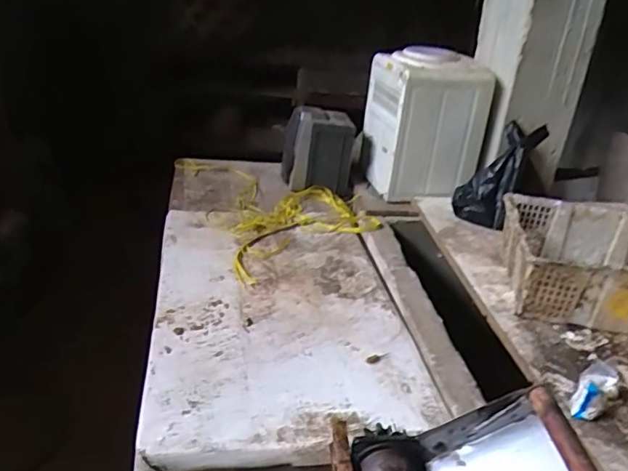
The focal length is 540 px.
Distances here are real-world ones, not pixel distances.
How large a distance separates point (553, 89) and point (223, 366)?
1.296m

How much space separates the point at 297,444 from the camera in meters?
0.883

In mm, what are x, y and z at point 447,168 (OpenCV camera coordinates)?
(429, -217, 1735)

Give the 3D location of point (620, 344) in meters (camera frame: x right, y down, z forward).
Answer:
(0.653, 0.233, 1.152)

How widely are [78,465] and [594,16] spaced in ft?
6.175

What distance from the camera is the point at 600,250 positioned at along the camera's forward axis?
1413 mm

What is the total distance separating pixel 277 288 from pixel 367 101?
867 mm

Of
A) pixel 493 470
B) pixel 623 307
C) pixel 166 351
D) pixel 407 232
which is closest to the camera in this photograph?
pixel 493 470

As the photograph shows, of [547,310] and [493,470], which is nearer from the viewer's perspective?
[493,470]

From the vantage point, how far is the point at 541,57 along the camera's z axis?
1.619 meters

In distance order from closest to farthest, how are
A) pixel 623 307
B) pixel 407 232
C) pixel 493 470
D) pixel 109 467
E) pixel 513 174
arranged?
pixel 493 470, pixel 623 307, pixel 109 467, pixel 513 174, pixel 407 232

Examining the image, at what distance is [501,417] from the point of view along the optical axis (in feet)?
1.844

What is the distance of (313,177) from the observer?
1794 mm

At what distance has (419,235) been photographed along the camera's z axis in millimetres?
1695

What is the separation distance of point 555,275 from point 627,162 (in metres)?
0.938

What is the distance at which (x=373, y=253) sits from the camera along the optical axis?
59.96 inches

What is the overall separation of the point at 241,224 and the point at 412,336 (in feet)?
2.078

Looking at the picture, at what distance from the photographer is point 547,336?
45.51 inches

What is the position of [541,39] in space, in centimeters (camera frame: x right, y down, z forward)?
(67.2, -57.8, 159.1)

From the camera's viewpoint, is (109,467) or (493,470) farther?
(109,467)

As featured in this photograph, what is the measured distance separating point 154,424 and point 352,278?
0.640 m

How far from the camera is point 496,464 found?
55.3 cm

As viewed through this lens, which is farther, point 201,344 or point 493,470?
point 201,344
